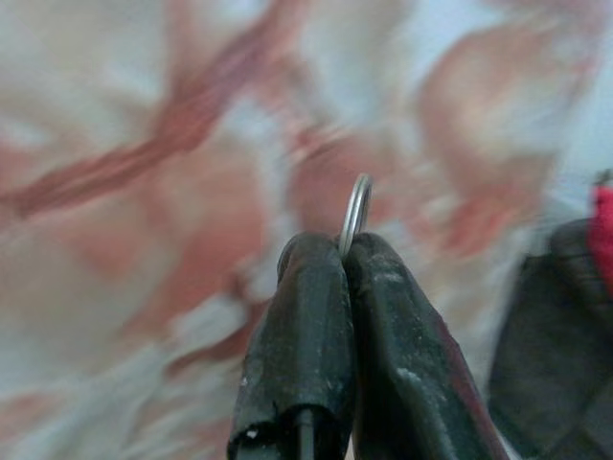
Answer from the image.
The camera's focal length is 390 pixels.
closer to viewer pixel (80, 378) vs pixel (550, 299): pixel (80, 378)
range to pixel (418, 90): 13.8 centimetres
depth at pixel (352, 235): 11.5 centimetres
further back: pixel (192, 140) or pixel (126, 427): pixel (126, 427)
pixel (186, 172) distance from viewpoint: 11.2 centimetres
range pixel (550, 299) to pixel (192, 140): 92.1 centimetres
